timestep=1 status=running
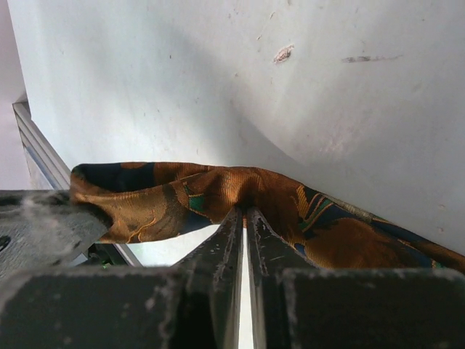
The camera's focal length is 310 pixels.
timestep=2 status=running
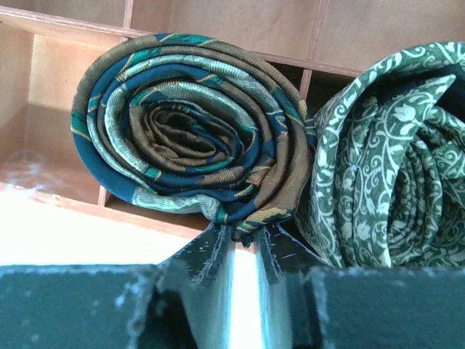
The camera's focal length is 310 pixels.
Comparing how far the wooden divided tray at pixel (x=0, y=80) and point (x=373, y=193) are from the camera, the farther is the wooden divided tray at pixel (x=0, y=80).
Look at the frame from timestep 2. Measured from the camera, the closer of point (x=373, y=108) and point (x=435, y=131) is point (x=373, y=108).
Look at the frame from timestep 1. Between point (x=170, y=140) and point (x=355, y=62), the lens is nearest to point (x=355, y=62).
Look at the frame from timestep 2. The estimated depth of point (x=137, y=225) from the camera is 155 mm.
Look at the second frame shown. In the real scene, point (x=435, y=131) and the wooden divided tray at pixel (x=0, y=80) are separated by 221 mm, point to point.
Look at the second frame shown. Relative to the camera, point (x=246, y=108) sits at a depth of 120 mm.
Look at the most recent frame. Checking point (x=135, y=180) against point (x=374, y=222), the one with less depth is point (x=374, y=222).
